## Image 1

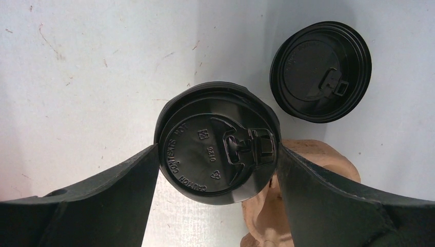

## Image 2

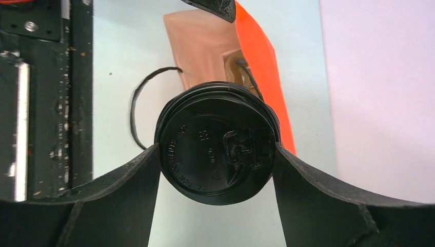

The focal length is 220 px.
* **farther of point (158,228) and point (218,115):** point (158,228)
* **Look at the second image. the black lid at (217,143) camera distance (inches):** 5.7
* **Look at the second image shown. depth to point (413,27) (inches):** 22.2
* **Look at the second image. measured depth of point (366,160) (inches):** 25.9
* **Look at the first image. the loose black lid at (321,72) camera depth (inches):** 8.6
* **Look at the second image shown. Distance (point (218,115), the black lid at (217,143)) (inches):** 0.7
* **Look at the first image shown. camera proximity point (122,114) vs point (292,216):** point (292,216)
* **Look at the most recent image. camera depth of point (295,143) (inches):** 25.0
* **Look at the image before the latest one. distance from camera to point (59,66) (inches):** 9.7
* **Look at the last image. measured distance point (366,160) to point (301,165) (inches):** 27.2
